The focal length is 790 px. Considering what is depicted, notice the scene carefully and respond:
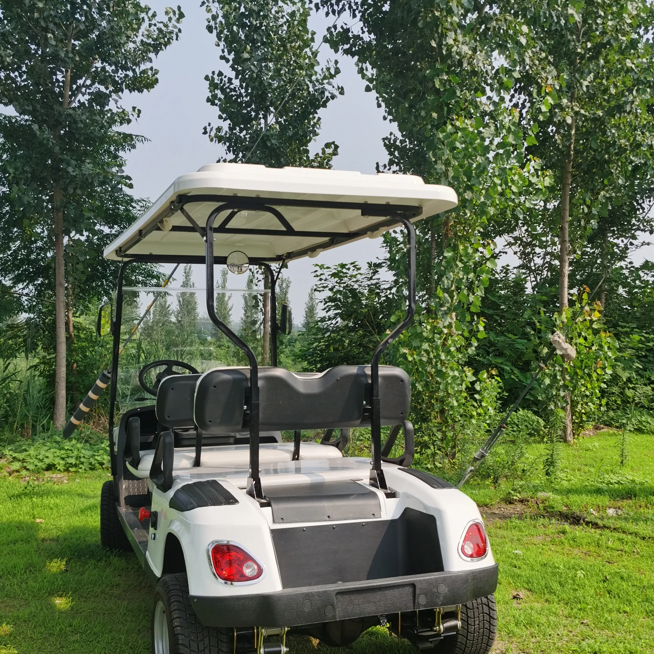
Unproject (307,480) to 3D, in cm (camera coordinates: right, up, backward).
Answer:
(-8, -65, -332)

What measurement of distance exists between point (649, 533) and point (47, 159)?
6.93 metres

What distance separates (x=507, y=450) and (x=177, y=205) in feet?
16.0

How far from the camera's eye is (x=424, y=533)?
10.2 feet

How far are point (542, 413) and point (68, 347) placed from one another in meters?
5.78

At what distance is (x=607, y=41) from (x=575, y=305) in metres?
3.03

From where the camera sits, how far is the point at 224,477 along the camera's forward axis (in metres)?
3.42

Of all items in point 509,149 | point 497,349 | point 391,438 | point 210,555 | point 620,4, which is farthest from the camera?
point 497,349

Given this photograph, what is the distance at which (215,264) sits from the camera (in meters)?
5.24

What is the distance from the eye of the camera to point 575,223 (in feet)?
32.5

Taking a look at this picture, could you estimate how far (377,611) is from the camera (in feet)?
9.17

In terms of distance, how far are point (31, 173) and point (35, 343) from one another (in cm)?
216

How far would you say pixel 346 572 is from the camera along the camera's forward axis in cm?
309

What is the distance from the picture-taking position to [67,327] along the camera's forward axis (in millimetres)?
9682

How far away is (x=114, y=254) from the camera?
4.63 metres

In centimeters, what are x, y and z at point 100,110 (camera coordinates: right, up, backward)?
(-255, 243, -897)

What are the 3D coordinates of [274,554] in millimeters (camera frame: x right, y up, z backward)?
(-188, -811, -2799)

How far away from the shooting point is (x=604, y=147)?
921cm

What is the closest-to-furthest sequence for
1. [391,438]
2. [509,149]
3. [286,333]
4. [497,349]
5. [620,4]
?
[391,438], [286,333], [509,149], [620,4], [497,349]

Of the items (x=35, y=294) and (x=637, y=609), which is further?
(x=35, y=294)

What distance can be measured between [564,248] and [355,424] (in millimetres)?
6867

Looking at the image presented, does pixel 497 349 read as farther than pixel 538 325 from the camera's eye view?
Yes

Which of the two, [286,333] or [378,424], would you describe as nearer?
[378,424]
